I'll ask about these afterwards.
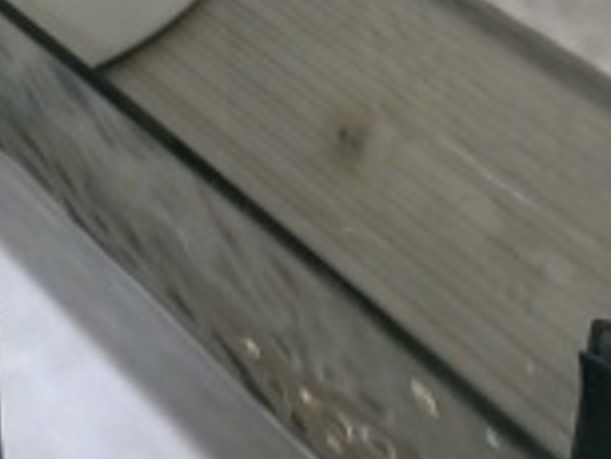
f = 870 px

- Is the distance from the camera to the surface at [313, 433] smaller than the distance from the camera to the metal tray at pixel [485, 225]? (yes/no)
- yes
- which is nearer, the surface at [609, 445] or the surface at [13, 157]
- the surface at [609, 445]
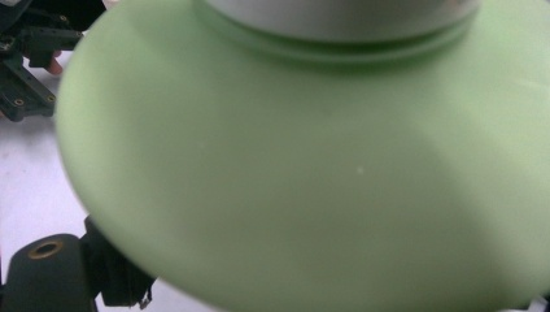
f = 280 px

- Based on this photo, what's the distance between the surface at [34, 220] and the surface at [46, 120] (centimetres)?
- 11.9 cm
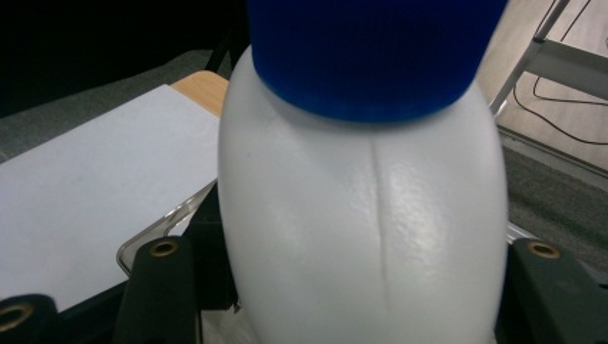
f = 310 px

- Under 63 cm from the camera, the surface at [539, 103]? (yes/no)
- no
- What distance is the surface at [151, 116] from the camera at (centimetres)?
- 43.3 cm
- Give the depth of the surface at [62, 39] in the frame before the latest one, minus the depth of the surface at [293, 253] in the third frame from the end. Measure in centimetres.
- 14.4 cm
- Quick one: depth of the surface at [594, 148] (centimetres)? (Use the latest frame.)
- 136.3 cm
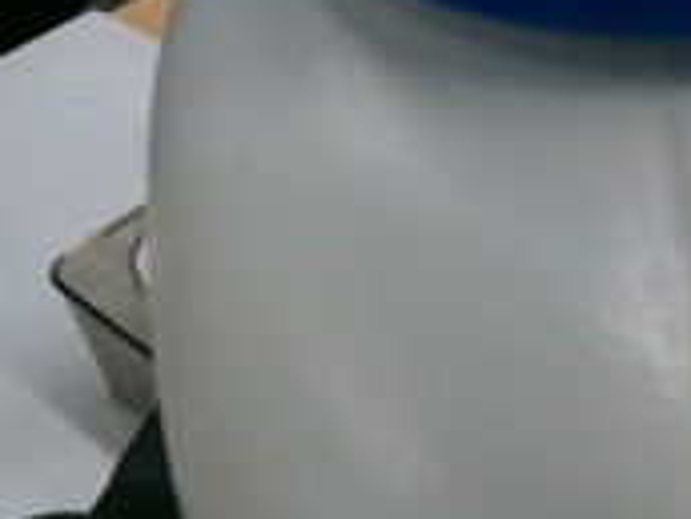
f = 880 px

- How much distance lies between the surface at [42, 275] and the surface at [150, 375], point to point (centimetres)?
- 14.5 cm
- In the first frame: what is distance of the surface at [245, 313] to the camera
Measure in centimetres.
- 17.5 cm
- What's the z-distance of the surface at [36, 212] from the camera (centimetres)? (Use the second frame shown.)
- 22.9 cm
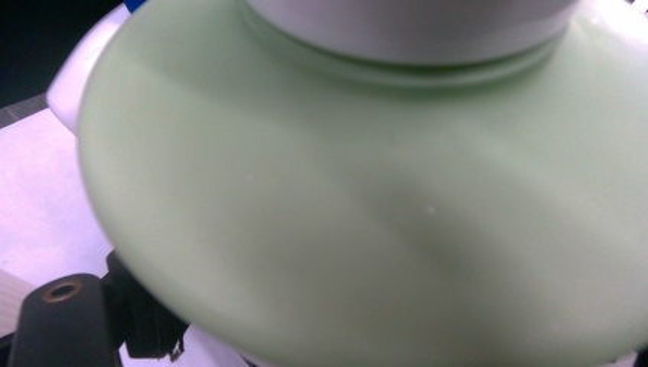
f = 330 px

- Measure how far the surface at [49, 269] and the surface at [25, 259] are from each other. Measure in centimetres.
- 2.4 cm
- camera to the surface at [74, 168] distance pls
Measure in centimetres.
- 31.6 cm
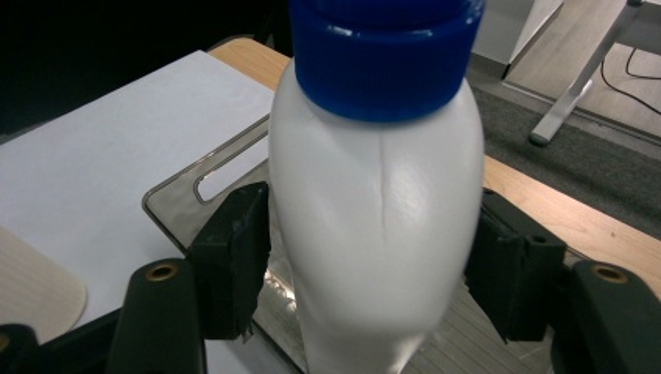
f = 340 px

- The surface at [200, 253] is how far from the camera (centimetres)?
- 6.9 cm
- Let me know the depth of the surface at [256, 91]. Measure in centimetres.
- 42.0 cm
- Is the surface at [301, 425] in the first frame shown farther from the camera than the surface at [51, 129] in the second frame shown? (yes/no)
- no
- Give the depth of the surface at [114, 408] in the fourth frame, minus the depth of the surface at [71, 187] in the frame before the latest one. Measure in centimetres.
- 9.1 cm
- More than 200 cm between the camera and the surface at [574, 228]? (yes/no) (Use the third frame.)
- no
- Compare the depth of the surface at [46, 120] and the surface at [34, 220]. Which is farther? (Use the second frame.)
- the surface at [46, 120]
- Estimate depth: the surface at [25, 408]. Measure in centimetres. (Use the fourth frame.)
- 40.0 cm
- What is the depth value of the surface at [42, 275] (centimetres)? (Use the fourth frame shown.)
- 45.7 cm
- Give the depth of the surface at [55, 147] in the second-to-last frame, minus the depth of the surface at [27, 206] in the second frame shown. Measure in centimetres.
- 9.6 cm
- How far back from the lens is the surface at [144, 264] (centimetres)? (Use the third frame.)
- 6.7 cm
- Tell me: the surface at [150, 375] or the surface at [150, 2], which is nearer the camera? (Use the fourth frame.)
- the surface at [150, 375]
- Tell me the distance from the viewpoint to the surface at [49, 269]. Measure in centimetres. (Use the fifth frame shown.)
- 26.1 cm
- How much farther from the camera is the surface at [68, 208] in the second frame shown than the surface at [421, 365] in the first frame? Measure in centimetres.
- 10.0 cm
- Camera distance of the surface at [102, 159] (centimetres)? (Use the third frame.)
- 37.8 cm
